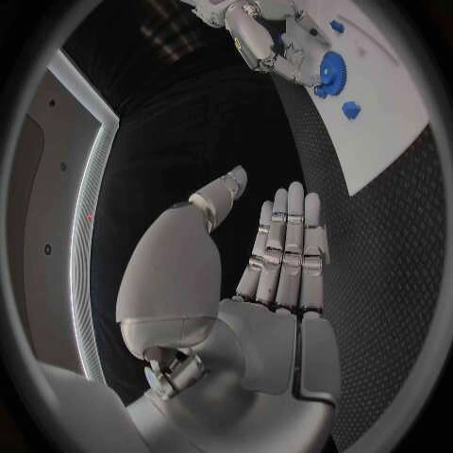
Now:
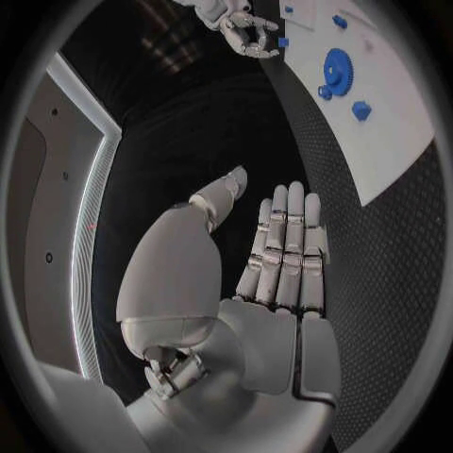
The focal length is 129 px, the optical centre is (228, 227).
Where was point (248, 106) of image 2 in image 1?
[248, 97]
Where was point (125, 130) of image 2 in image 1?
[123, 119]
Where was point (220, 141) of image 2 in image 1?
[219, 131]
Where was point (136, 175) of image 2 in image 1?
[134, 164]
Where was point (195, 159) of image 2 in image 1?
[194, 149]
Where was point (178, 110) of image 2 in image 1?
[177, 100]
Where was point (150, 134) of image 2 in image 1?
[148, 123]
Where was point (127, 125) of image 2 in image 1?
[125, 114]
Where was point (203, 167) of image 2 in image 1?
[202, 157]
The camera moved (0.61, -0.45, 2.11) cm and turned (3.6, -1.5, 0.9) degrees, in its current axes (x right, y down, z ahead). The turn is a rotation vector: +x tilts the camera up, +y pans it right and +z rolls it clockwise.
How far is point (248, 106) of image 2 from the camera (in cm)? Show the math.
Same point in image 1: (248, 97)
Lens distortion: small
With the camera's turn undone = (248, 97) rotated by (-3.6, 1.5, -0.9) degrees = (248, 112)
Disparity in y = 112 - 106 = 6 px, too small to triangulate
Estimated depth ~ 74.8 cm
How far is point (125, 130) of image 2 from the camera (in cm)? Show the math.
Same point in image 1: (123, 119)
Lens distortion: too large to triangulate
Estimated depth ~ 135.6 cm
